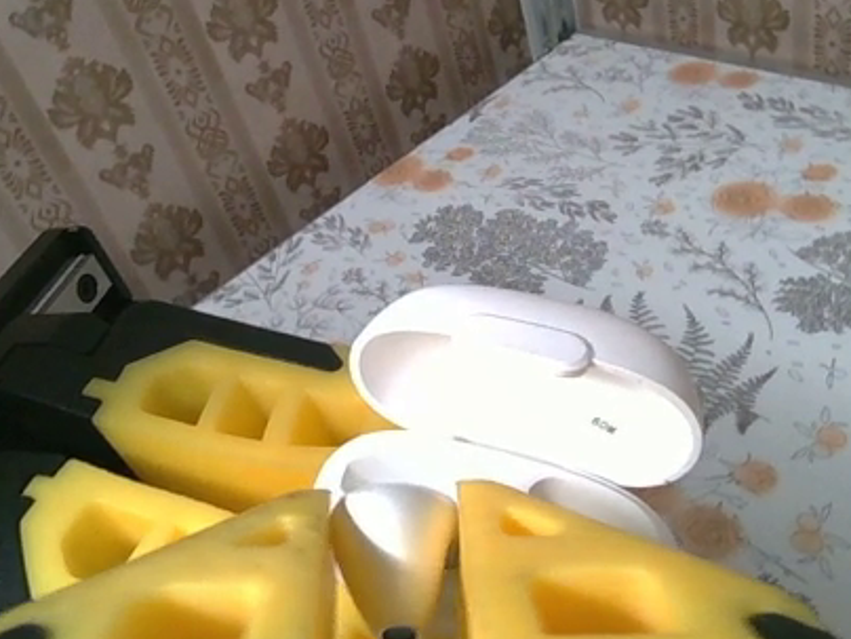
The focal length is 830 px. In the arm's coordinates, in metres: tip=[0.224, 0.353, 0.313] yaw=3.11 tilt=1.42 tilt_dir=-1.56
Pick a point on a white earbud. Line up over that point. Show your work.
White earbud: at (388, 555)
Spot straight below the gripper: (393, 528)
Error right in the picture: about -0.001 m
Error up in the picture: about -0.005 m
Picture right, in the arm's axes = (cos(yaw), sin(yaw)) = (cos(3.11), sin(3.11)) = (-1.000, 0.032)
Picture up, in the arm's axes = (-sin(yaw), cos(yaw)) = (-0.032, -1.000)
Move = error right * picture right + error up * picture up = -0.001 * (-1.000, 0.032) + (-0.005) * (-0.032, -1.000) = (0.001, 0.005) m
New position = tip + move = (0.224, 0.353) + (0.001, 0.005) = (0.225, 0.358) m
Length of the move = sqrt(0.001^2 + 0.005^2) = 0.005 m
Lined up before the move (within 0.02 m)? 0.005 < 0.02, so yes
